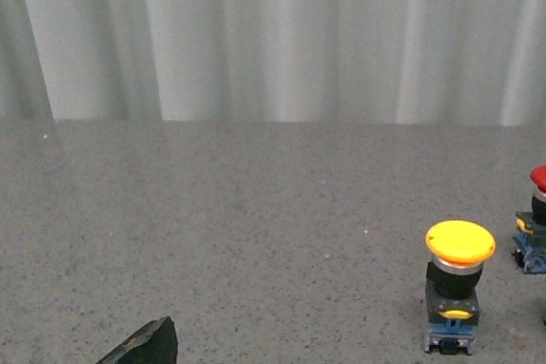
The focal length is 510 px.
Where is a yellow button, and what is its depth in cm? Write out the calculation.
Pixel: (462, 244)
Edges: (427, 243), (494, 243)
Apparent size = 494 - 427 = 67 px
Physical size ≈ 3.7 cm
Depth = focal length * physical size / apparent size = 510 * 3.7 / 67 = 28.2 cm
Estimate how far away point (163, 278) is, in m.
0.372
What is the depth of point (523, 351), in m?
0.307
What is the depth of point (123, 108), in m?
0.702
